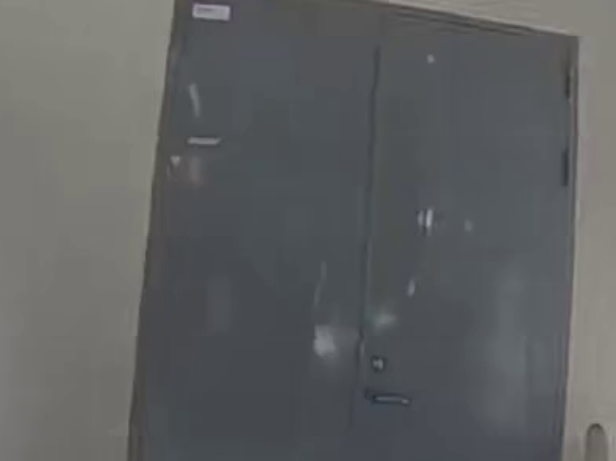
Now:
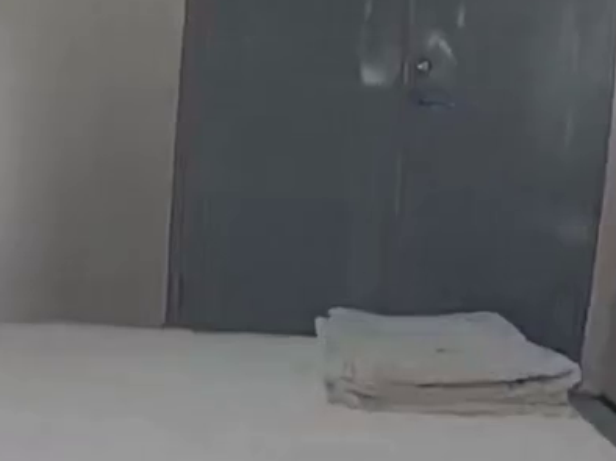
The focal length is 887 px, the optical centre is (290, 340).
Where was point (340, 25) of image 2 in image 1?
[295, 322]
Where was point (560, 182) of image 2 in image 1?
out of view
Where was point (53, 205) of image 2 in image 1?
out of view
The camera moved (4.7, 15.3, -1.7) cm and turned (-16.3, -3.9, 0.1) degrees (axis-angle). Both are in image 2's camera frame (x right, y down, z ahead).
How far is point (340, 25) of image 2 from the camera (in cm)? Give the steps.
Same point in image 1: (295, 322)
Lens distortion: too large to triangulate
Depth ≈ 273.6 cm
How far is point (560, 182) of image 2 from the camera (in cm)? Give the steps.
Same point in image 1: out of view, so can't triangulate
Depth ≈ 288.6 cm
